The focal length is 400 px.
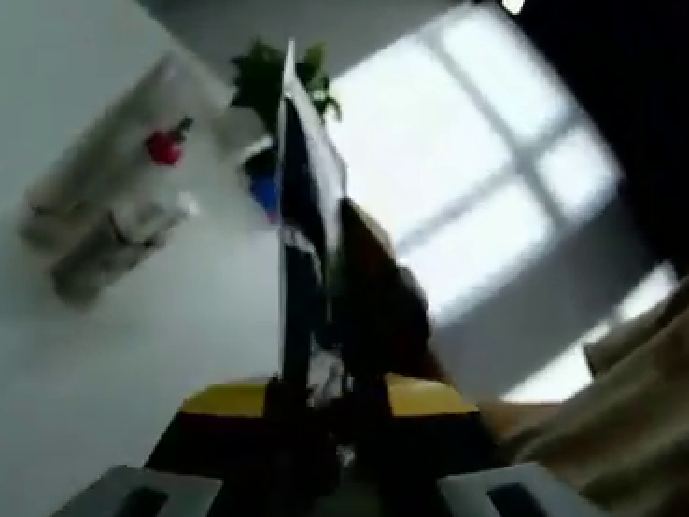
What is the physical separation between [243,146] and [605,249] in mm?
2328

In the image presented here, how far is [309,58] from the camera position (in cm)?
105.5

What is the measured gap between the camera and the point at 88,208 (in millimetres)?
261

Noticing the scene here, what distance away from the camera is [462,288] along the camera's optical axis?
7.537ft

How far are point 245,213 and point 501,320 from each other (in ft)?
6.258

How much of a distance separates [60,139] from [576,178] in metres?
2.637

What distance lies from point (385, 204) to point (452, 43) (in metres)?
1.163

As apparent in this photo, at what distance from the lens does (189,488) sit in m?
0.061

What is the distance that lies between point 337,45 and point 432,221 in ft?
4.163

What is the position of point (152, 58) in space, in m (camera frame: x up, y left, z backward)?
(0.481, 0.470, -0.798)

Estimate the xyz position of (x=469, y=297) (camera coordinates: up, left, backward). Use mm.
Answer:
(-246, -749, -2292)

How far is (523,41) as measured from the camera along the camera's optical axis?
221.1cm

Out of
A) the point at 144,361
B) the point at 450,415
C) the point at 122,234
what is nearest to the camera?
the point at 450,415

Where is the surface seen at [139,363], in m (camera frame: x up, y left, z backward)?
(-0.092, 0.169, -0.292)

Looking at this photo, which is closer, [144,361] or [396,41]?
[144,361]

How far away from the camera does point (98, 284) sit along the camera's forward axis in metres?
0.266

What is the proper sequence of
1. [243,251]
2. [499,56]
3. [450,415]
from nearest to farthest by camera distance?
[450,415] < [243,251] < [499,56]

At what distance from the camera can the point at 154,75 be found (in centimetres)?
19.5

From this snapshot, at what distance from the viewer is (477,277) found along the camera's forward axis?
2286 mm

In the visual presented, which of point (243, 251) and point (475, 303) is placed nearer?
point (243, 251)

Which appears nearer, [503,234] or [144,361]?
[144,361]

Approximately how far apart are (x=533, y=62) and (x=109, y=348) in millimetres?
2789

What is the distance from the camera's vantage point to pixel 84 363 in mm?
236
